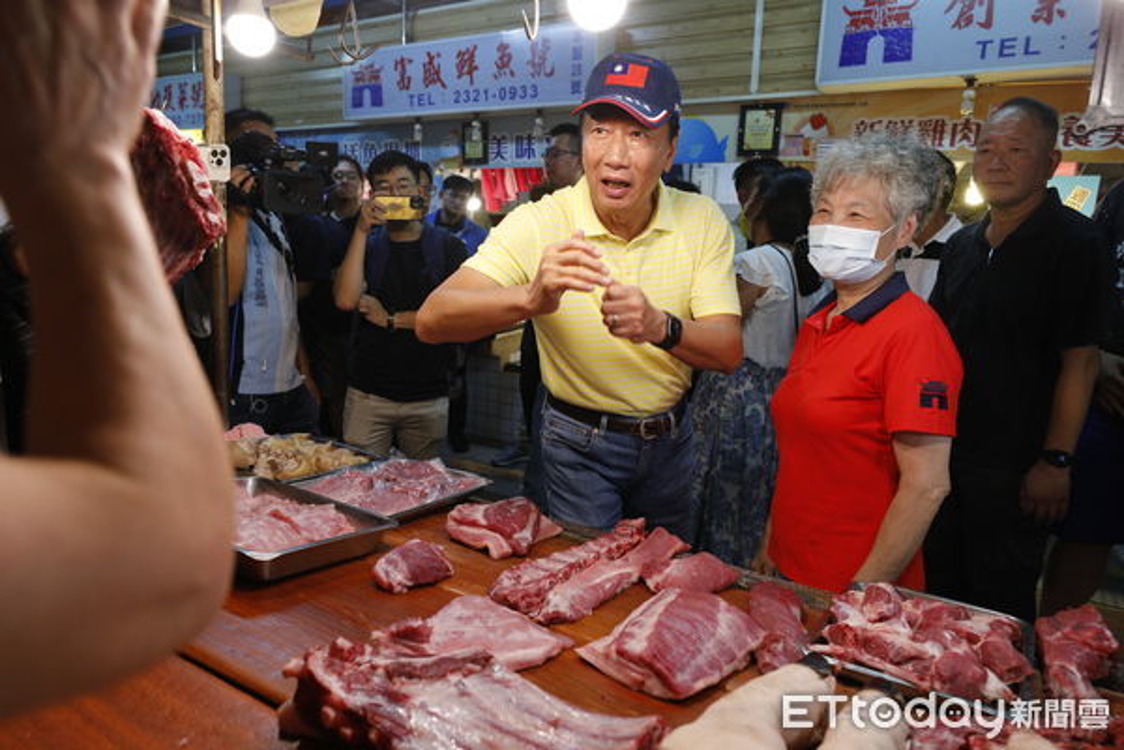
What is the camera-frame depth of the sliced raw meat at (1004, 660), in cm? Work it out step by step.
Edges: (983, 638), (1026, 681)
True span across the line of sight ≈ 14.3 cm
Apparent span = √((1026 − 983)² + (681 − 638)²) = 61 px
Focal length ≈ 750 px
Distance = focal length × true span / apparent span = 750 × 14.3 / 61 = 175.8 cm
